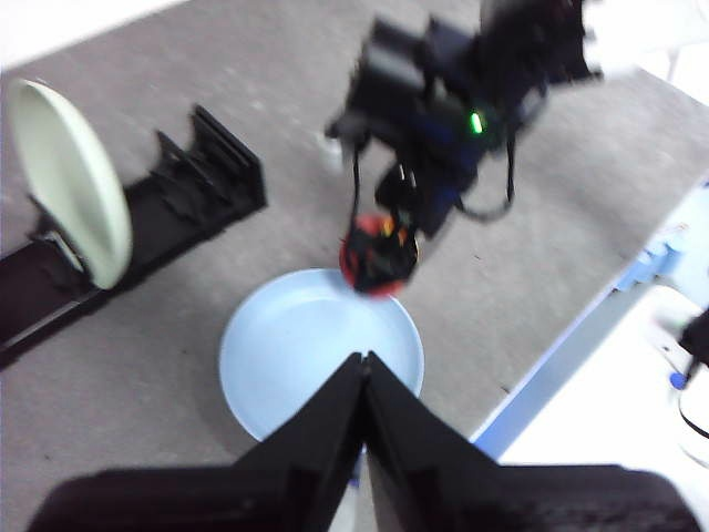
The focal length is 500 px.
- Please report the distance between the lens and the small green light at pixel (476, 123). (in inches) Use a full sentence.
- In this image, the depth of the small green light at pixel (476, 123) is roughly 14.2 inches.
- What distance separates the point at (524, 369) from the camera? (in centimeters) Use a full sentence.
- From where the picture was taken, the point at (524, 369) is about 52.8 centimeters away.
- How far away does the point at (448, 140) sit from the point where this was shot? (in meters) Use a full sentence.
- Along the camera's viewing axis, the point at (448, 140) is 0.374 meters out.
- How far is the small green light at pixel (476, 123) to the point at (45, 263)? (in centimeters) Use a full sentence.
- A straight line from the small green light at pixel (476, 123) to the point at (45, 263) would be 46.1 centimeters long.
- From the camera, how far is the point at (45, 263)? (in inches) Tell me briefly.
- The point at (45, 263) is at a depth of 21.0 inches.
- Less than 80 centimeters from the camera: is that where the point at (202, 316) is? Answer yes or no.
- yes
